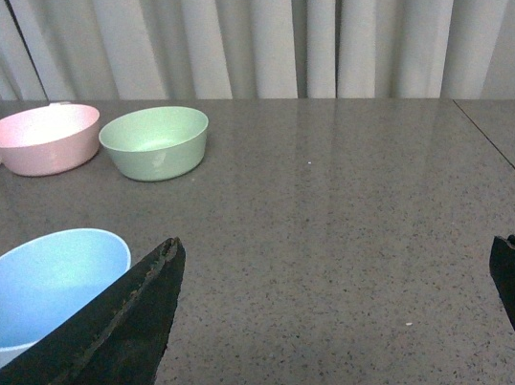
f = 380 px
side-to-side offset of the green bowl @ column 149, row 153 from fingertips 155 millimetres left
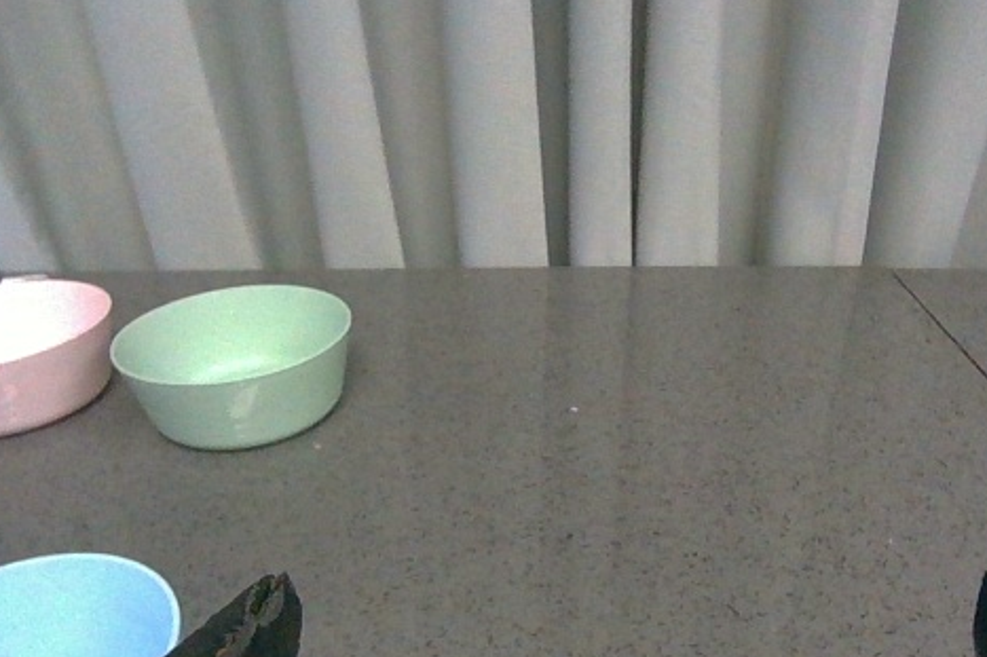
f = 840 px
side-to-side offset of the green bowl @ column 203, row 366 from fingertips 204 millimetres left
